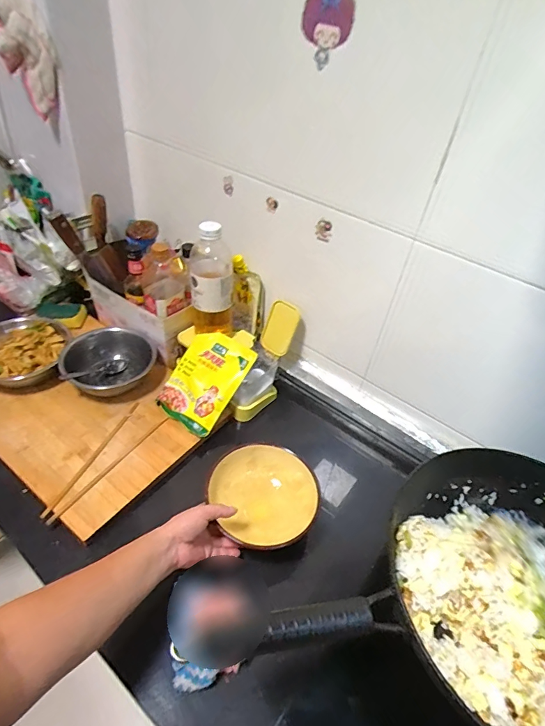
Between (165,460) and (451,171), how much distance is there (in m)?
0.626

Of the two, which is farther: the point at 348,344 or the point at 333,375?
the point at 348,344

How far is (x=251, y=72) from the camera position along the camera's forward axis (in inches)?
44.03

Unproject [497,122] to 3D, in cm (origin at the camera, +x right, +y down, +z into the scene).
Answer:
(28.0, -29.9, 50.5)

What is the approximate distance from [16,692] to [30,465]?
41.3 cm

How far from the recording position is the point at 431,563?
1.555 feet

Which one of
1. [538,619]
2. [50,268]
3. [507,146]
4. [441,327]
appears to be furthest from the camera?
[50,268]

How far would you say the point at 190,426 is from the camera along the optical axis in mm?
761

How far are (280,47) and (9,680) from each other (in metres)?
1.447

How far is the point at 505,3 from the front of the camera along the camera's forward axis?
0.432 metres

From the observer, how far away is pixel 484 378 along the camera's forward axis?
70.9 cm

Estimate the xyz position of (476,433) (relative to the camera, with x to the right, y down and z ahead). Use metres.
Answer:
(0.369, 0.128, 0.735)

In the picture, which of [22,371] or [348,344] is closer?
[22,371]

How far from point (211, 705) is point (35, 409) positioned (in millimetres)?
562

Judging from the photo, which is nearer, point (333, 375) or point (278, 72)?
point (333, 375)

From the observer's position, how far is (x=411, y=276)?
2.148 ft

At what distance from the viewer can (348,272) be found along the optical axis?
37.46 inches

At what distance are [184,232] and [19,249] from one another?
448 millimetres

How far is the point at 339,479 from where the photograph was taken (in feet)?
2.425

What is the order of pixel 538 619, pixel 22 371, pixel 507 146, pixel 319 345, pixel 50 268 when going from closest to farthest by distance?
1. pixel 538 619
2. pixel 507 146
3. pixel 22 371
4. pixel 50 268
5. pixel 319 345

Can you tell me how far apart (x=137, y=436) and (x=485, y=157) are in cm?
69.3

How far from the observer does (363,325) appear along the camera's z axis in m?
1.046

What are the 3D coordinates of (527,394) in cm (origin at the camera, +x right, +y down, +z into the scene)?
(42.9, 5.3, 68.4)
